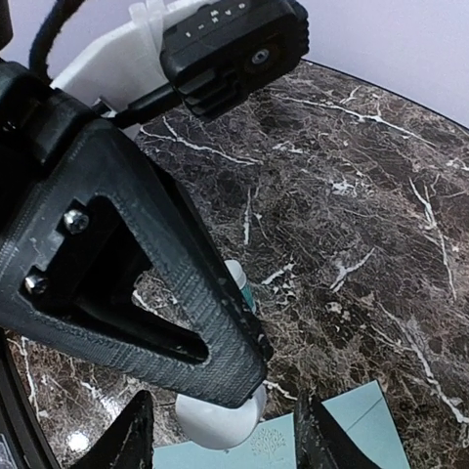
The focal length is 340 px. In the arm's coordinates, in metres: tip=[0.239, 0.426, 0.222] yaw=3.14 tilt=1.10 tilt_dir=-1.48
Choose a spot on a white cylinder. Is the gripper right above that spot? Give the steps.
White cylinder: pixel (215, 427)
Going straight down, the gripper lands at: (223, 405)
Gap right in the image ≈ -0.001 m
Gap up in the image ≈ -0.007 m
Image right, in the arm's axes = (cos(yaw), sin(yaw)) = (cos(3.14), sin(3.14)) = (-1.000, 0.002)
Image up, in the arm's axes = (-sin(yaw), cos(yaw)) = (-0.002, -1.000)
Move = gap right * image right + gap up * image up = -0.001 * (-1.000, 0.002) + (-0.007) * (-0.002, -1.000) = (0.001, 0.007) m
New position = tip + move = (0.239, 0.426) + (0.001, 0.007) = (0.240, 0.433) m
Distance to move = sqrt(0.001^2 + 0.007^2) = 0.007 m
Lined up (within 0.02 m)? 0.007 < 0.02, so yes
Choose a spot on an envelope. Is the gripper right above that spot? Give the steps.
Envelope: pixel (361, 410)
Going straight down, the gripper lands at: (223, 405)
Gap right in the image ≈ 0.083 m
Gap up in the image ≈ 0.012 m
Image right, in the arm's axes = (cos(yaw), sin(yaw)) = (cos(3.14), sin(3.14)) = (-1.000, 0.002)
Image up, in the arm's axes = (-sin(yaw), cos(yaw)) = (-0.002, -1.000)
Move = gap right * image right + gap up * image up = 0.083 * (-1.000, 0.002) + 0.012 * (-0.002, -1.000) = (-0.083, -0.012) m
New position = tip + move = (0.239, 0.426) + (-0.083, -0.012) = (0.156, 0.414) m
Distance to move = sqrt((-0.083)^2 + (-0.012)^2) = 0.084 m
Lined up (within 0.02 m)? 0.084 >= 0.02, so no
